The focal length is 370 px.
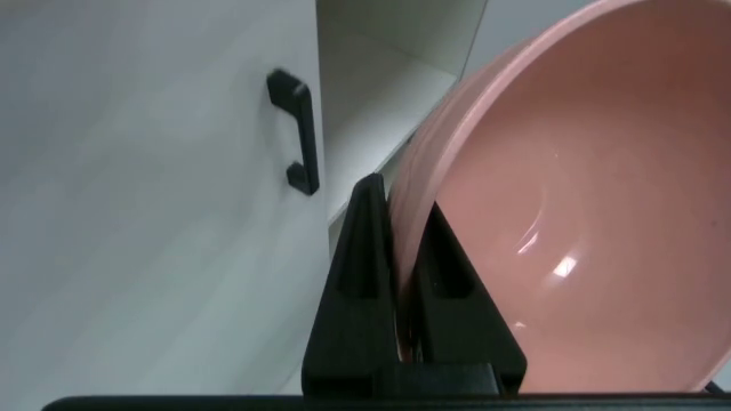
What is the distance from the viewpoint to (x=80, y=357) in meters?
0.187

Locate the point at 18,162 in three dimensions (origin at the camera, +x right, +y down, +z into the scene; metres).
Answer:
(-0.111, -0.015, 0.117)

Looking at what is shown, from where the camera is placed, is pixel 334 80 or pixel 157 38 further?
pixel 334 80

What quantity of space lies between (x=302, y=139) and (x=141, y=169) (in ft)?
0.310

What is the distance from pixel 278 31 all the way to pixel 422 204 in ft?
0.486

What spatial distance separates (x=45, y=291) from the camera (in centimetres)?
15.0

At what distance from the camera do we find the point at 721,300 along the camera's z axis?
134mm

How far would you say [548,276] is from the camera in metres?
0.155

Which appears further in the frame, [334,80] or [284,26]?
[334,80]

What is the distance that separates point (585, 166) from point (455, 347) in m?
0.112

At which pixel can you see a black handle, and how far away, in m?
(307, 133), 0.227 m

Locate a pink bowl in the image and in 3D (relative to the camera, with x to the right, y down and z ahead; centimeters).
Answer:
(571, 228), at (8.6, 0.8, 15.3)

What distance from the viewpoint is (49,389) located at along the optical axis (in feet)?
0.594

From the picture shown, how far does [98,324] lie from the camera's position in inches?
7.35

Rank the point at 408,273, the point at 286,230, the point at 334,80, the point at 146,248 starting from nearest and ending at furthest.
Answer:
1. the point at 408,273
2. the point at 146,248
3. the point at 286,230
4. the point at 334,80

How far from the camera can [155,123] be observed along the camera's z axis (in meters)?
0.154

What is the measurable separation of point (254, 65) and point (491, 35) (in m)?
0.455

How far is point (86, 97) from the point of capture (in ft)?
0.409

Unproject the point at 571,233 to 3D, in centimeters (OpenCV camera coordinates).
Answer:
(8.6, 1.0, 15.4)
